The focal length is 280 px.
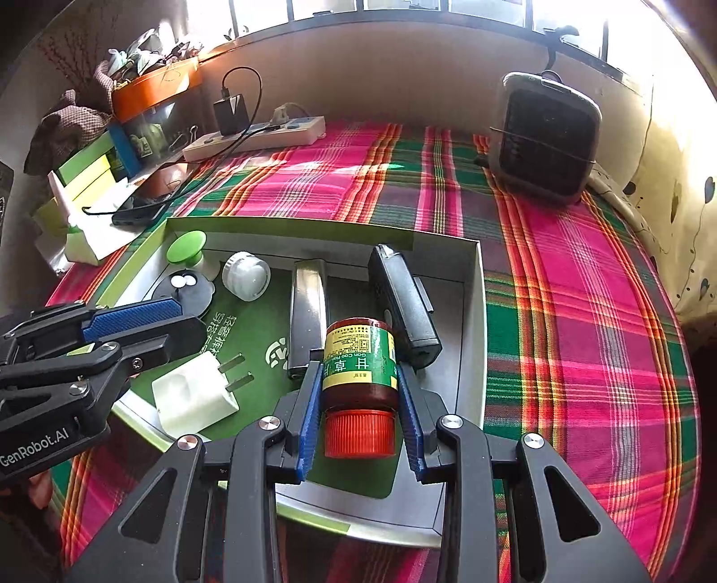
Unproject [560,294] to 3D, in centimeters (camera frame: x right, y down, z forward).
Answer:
(14.8, -0.5, 16.0)

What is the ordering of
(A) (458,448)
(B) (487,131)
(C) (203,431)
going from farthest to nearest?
1. (B) (487,131)
2. (C) (203,431)
3. (A) (458,448)

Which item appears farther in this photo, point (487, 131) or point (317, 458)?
point (487, 131)

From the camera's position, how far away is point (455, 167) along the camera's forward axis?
0.281 metres

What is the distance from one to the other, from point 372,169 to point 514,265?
178 mm

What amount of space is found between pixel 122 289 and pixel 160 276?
4.2 cm

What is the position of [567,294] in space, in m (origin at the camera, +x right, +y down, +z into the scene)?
(0.156, -0.005, 0.160)

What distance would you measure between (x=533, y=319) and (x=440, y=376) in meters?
0.077

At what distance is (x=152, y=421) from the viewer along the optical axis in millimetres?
118

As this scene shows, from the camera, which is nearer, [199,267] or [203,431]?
[203,431]

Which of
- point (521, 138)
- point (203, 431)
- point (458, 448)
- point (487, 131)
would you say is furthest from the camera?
point (487, 131)

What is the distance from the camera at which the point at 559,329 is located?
0.143 meters

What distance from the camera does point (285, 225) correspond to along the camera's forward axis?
0.169 metres

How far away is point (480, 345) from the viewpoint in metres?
0.108

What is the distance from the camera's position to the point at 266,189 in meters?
0.255

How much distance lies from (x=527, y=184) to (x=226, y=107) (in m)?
0.439

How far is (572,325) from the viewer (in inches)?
5.67

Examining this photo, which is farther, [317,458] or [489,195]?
[489,195]

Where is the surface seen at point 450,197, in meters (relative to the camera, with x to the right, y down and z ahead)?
(0.088, -0.097, 0.236)

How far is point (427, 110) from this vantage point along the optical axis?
0.374 meters

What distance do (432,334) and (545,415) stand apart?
0.081 meters

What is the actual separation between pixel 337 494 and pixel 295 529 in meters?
0.027

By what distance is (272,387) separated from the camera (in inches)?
5.28
